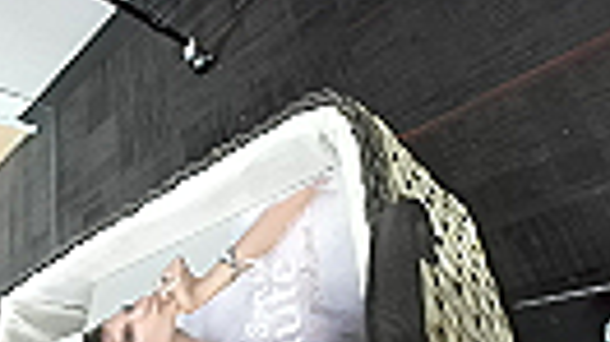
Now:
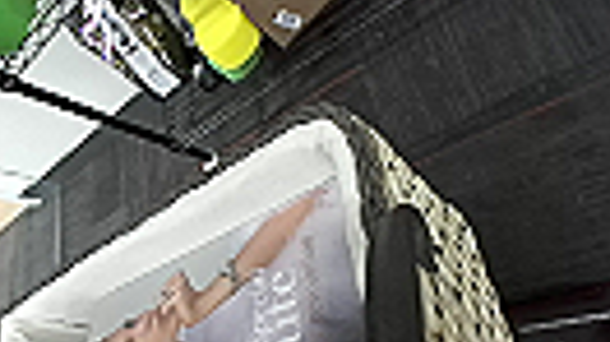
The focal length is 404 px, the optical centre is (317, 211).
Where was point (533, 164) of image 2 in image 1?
[489, 65]
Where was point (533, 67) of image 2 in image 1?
out of view
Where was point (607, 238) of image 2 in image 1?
[552, 122]
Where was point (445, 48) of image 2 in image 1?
out of view
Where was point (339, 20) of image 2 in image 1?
out of view
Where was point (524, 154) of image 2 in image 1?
[481, 58]
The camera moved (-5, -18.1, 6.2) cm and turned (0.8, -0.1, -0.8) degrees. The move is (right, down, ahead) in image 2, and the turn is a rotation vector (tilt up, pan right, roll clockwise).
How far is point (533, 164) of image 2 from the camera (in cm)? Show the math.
In image 1: (489, 65)
Lens distortion: small
With the camera's turn undone = (489, 65) rotated by (-0.8, 0.1, 0.8) degrees = (491, 74)
Parallax in y = 74 - 164 = -90 px
Pixels from centre = 74 - 211 = -137 px
Depth = (focal length * move down - pixels from centre * move ahead) / parallax = (404 * (-18.1) - (-137) * 6.2) / (-90) = (-7312.4 - (-849.4)) / (-90) = -6463 / (-90) = 71.8 cm
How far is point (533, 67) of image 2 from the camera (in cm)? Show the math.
In image 1: out of view, so can't triangulate
Depth ~ 74.9 cm
